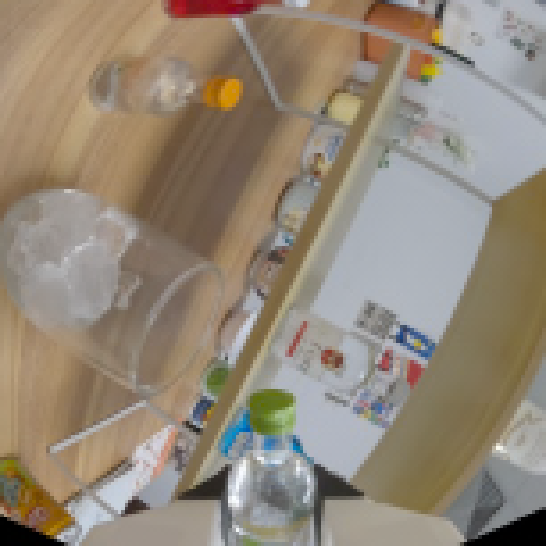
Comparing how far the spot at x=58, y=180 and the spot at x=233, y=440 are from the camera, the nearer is the spot at x=58, y=180.
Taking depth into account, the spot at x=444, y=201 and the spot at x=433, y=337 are 90.6 centimetres apart.
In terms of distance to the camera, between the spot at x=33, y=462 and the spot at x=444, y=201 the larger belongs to the spot at x=444, y=201.
